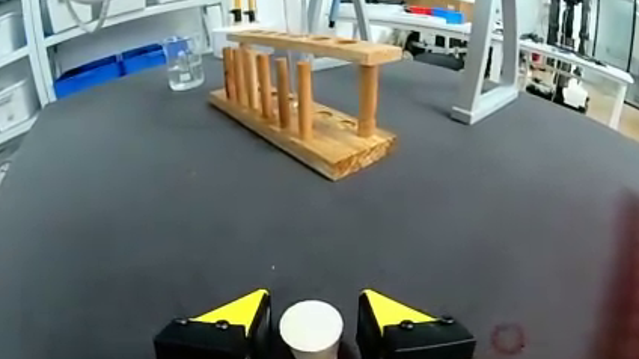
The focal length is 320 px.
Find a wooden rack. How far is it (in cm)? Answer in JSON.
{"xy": [335, 142], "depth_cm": 24.2}
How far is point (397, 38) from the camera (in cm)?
316.1
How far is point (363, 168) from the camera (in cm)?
23.5
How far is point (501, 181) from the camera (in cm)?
21.0
